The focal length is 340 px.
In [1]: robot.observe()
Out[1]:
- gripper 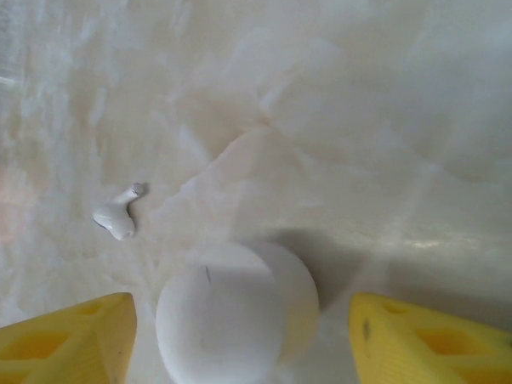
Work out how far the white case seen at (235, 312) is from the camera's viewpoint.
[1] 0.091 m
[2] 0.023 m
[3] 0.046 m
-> 1
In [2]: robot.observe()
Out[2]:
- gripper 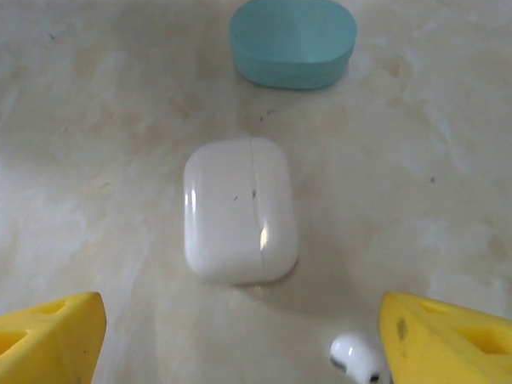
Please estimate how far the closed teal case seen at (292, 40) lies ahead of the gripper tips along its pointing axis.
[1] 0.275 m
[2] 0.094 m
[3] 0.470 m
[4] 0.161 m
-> 2
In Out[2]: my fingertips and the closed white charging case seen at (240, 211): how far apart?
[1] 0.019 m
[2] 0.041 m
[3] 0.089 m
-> 2
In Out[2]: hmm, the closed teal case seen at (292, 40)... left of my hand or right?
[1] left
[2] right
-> 2
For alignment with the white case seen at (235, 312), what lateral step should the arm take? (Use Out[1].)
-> Left: 0.002 m
